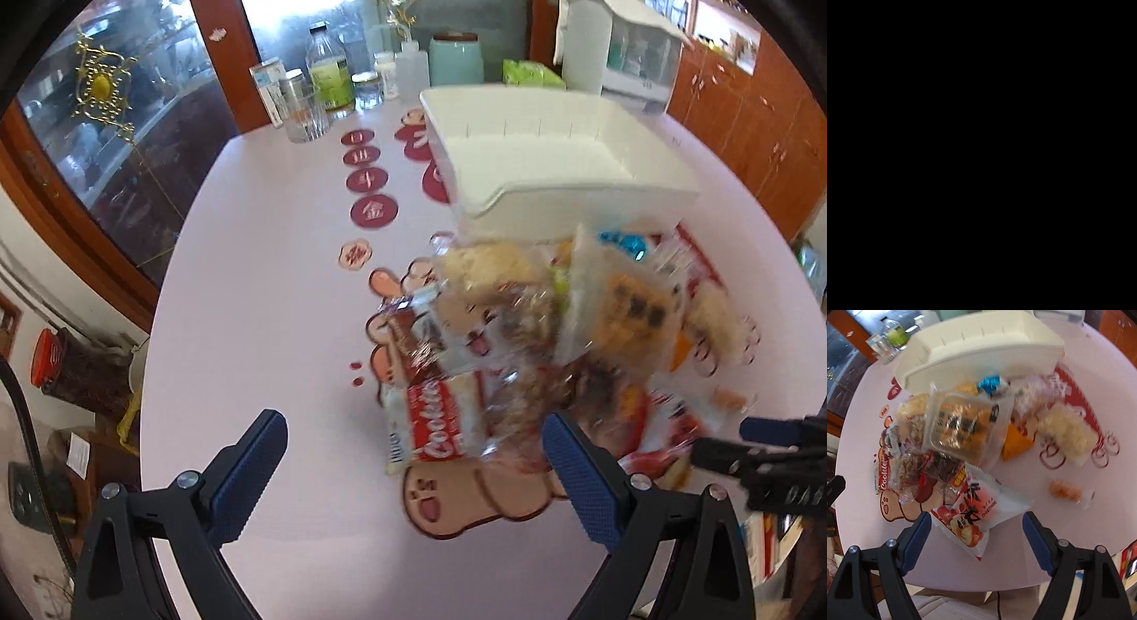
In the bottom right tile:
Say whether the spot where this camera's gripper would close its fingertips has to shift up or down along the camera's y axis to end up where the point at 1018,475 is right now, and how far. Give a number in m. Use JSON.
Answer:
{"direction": "up", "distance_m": 0.030}

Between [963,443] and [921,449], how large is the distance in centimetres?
8.9

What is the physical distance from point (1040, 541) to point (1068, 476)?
0.15m

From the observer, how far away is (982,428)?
0.17 meters

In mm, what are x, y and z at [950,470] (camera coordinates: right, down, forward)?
(-46, 7, 208)

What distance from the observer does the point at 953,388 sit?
0.839 feet

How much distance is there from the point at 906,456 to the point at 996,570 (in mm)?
233

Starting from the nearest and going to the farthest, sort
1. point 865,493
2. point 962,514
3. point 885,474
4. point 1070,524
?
point 962,514, point 1070,524, point 885,474, point 865,493

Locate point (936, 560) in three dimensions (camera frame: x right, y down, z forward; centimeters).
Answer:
(-7.5, 15.7, 19.4)

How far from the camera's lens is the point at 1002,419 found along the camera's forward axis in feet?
0.56

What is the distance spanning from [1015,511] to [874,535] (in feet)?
0.98

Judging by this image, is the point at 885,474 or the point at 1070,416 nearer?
the point at 1070,416

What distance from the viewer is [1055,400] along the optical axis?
19.1 cm

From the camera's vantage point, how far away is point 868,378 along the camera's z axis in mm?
401

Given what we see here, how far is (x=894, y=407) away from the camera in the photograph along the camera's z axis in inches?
11.54

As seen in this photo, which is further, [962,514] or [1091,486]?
[1091,486]

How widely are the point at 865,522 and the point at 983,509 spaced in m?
0.30

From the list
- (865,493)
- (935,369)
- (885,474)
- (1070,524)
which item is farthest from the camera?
(865,493)

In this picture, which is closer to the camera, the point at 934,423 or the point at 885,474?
the point at 934,423

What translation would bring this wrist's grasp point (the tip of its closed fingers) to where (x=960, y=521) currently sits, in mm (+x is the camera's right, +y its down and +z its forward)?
(-19, 14, 17)

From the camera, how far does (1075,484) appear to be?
0.607ft

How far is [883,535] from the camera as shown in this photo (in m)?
0.22

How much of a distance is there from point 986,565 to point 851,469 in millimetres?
411

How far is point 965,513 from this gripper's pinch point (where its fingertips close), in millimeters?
23

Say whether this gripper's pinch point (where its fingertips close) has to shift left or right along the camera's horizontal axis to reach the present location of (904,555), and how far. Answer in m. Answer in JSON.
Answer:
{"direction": "left", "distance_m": 0.039}

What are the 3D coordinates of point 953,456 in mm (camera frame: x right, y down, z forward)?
(-39, -12, 196)
